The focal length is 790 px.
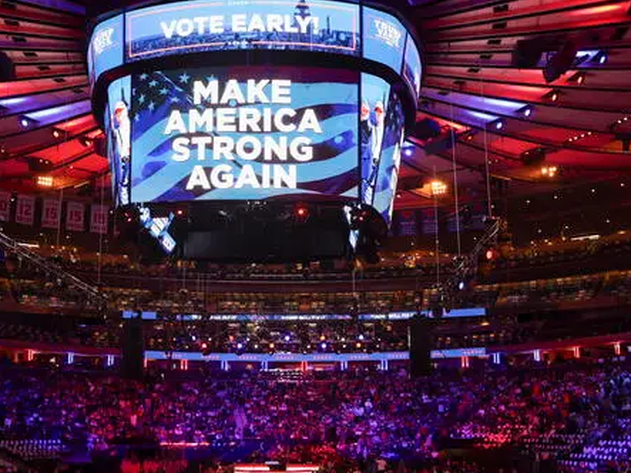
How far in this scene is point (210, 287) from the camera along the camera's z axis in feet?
167

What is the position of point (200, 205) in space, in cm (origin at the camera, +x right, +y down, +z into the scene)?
(-256, -68, 1743)

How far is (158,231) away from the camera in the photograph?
20522mm

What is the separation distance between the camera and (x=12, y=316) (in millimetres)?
46867

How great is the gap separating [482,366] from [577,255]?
8747mm

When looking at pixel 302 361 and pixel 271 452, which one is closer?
pixel 271 452

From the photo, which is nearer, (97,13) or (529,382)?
(97,13)

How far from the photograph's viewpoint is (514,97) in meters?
22.3

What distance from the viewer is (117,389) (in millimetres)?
44541

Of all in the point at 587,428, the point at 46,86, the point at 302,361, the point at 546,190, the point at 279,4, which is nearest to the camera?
the point at 279,4

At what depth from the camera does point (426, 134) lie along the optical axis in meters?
23.4

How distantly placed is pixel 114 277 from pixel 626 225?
3037 centimetres

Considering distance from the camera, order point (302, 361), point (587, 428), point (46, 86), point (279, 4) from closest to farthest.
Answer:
1. point (279, 4)
2. point (46, 86)
3. point (587, 428)
4. point (302, 361)

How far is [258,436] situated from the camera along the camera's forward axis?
4048cm

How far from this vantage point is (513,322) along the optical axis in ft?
164

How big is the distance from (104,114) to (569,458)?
76.0 ft

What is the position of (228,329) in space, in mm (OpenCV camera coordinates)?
(-5799, 6221, 52539)

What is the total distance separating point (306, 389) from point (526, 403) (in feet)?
45.8

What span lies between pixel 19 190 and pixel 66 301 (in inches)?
481

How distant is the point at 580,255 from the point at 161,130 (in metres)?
34.9

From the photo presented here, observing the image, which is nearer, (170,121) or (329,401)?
(170,121)

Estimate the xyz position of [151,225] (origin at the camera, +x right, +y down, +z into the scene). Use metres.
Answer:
(-4.19, -0.27, 20.08)

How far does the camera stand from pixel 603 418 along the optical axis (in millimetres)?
34191
